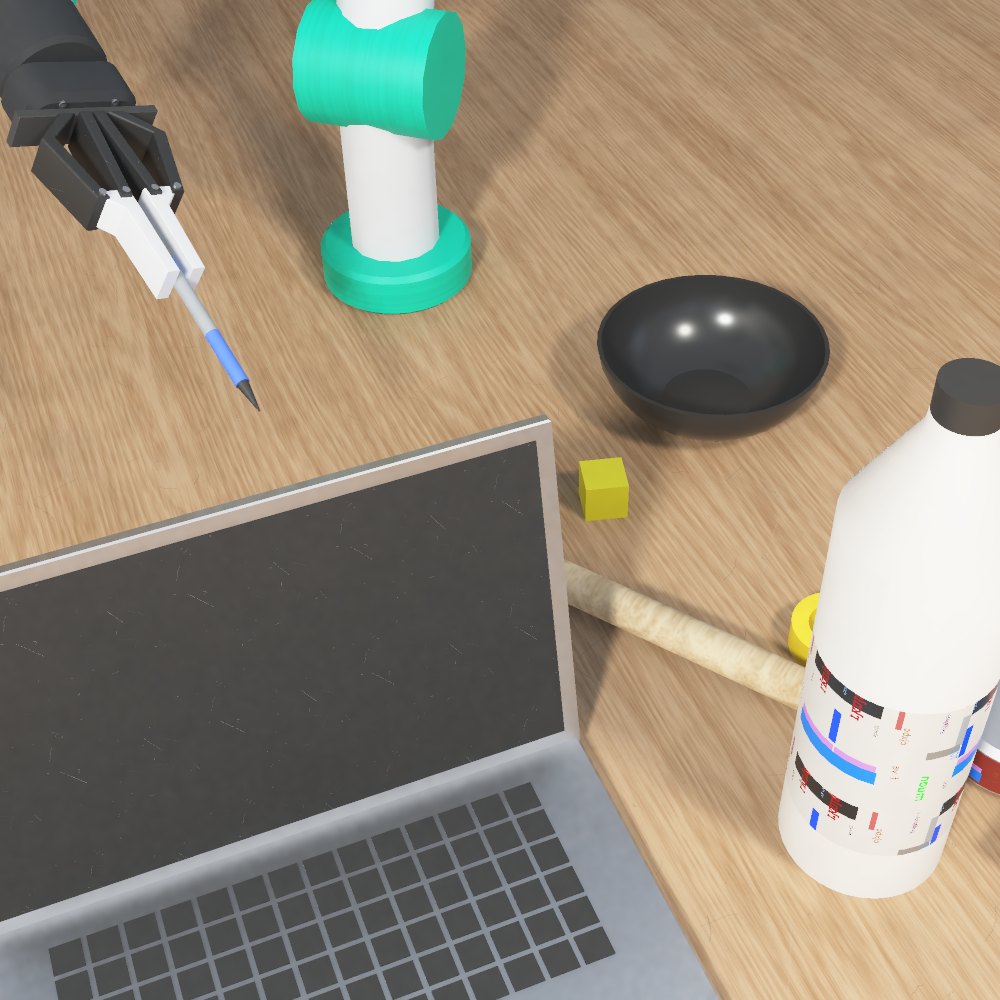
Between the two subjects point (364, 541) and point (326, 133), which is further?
point (326, 133)

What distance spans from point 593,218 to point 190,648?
25.50 inches

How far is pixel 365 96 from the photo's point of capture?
102.4 centimetres

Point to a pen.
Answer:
(213, 336)

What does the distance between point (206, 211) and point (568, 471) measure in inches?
17.53

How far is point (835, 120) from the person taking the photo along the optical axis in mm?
1337

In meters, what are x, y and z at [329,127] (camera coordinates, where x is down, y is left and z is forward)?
(-0.341, 0.156, 1.348)

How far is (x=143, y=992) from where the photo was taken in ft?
2.377

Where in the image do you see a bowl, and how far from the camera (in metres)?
[712,355], 1.085 metres

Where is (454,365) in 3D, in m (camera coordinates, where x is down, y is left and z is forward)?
(-0.100, 0.034, 1.094)

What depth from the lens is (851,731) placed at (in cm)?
68.6

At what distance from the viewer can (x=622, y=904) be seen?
2.476 ft

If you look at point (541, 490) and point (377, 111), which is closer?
point (541, 490)

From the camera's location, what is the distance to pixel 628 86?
1.391 metres

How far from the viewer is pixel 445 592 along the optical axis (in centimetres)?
74.7

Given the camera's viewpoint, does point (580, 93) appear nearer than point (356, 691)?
No

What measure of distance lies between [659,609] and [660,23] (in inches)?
32.03

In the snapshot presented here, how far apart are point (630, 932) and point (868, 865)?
12.5cm

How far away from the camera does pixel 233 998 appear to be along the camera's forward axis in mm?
721
